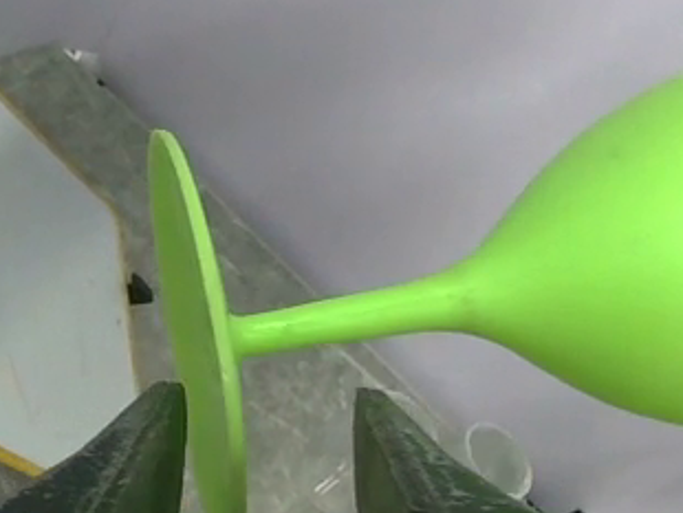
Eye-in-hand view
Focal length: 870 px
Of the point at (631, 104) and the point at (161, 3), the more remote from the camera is the point at (161, 3).
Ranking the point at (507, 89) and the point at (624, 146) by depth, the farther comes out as the point at (507, 89).
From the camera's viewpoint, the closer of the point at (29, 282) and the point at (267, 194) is the point at (29, 282).
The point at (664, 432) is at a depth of 832 mm.
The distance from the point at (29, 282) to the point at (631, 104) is 461 mm.
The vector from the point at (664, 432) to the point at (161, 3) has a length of 647 mm.
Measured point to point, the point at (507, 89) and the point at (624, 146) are 621 mm apart.
